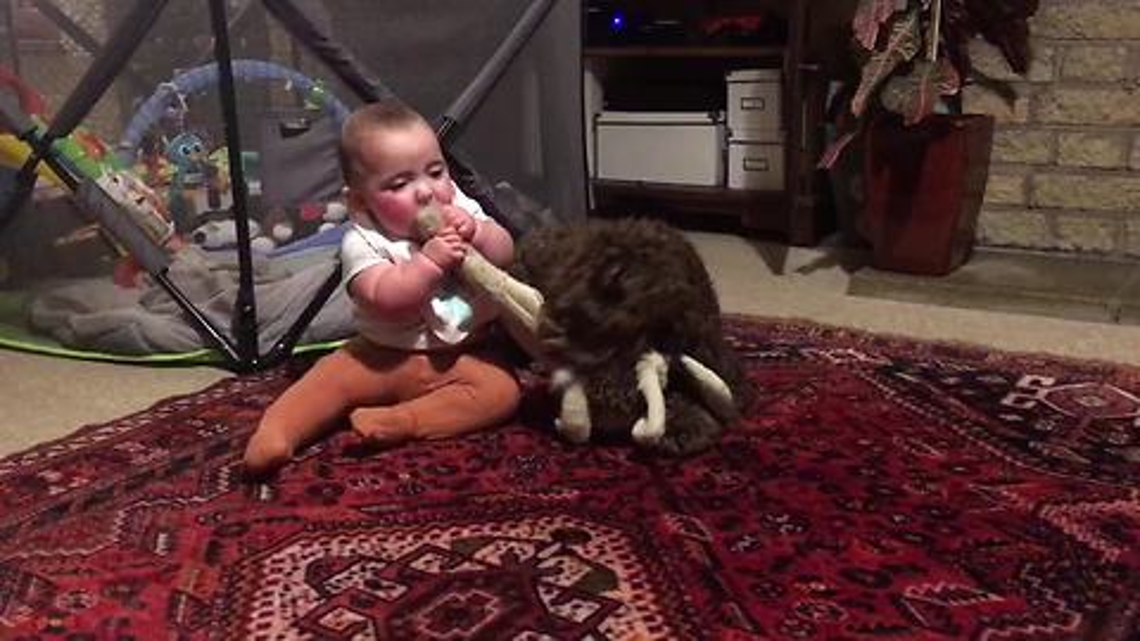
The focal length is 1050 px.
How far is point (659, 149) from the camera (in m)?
2.629
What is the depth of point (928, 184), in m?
2.086
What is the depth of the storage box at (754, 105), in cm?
246.7
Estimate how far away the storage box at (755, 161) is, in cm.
250.6
